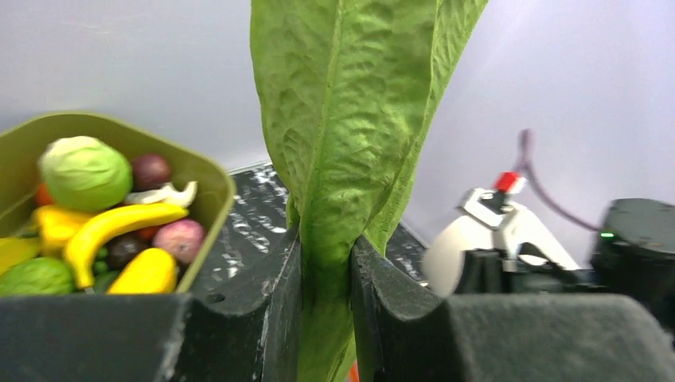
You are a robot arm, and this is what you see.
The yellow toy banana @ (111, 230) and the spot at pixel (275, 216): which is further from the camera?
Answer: spot at pixel (275, 216)
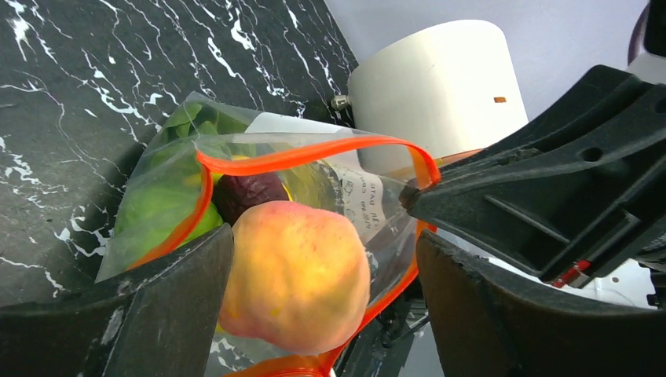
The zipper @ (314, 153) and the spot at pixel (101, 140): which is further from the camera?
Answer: spot at pixel (101, 140)
